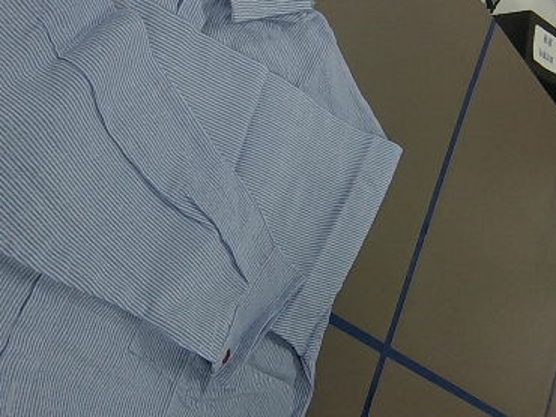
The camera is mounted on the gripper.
[INFO] the point at [17, 372] distance from lens (centimeters): 42.6
[INFO] sensor-to-point at [531, 3] distance (centimeters): 108.8
[INFO] depth to the point at [69, 308] (centimeters): 45.0
[INFO] the point at [242, 35] distance to camera (centimeters): 54.0
